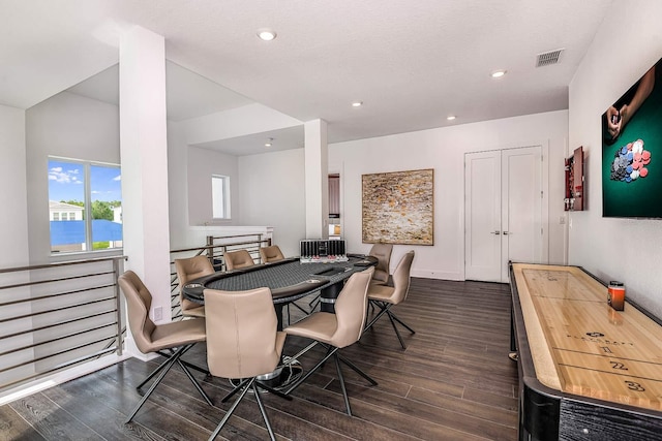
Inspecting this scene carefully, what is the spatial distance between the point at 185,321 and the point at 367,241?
4.80 meters

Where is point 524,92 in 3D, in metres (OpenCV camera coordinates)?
(2.69, -1.78, 4.23)

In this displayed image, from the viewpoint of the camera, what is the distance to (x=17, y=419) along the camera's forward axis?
1.97 m

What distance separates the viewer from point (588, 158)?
3.02 metres

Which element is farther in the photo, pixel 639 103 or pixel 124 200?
pixel 124 200

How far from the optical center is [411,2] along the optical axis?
2.38 m

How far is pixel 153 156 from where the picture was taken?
2.80 metres

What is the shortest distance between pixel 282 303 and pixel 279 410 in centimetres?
71

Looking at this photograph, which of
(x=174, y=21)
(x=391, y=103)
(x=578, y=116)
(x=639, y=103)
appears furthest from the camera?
(x=391, y=103)

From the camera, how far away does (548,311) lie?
159 centimetres

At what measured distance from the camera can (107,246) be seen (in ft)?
18.6

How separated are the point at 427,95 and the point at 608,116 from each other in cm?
253

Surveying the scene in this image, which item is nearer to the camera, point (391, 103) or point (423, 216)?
point (391, 103)

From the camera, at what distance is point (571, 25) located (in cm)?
269

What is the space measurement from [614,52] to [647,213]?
1538 mm

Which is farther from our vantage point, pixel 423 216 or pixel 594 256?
pixel 423 216

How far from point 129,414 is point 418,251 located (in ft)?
17.5

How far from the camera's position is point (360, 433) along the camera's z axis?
1828 millimetres

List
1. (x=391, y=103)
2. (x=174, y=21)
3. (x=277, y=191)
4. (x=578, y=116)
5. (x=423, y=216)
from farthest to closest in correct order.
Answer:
(x=277, y=191) > (x=423, y=216) > (x=391, y=103) > (x=578, y=116) > (x=174, y=21)

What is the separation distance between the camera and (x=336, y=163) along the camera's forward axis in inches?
280

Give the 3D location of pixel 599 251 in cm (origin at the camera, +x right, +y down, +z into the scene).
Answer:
(231, 27, 263)

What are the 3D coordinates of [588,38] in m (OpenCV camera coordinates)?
(2.43, -1.72, 2.88)

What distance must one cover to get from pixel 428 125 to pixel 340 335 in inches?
192
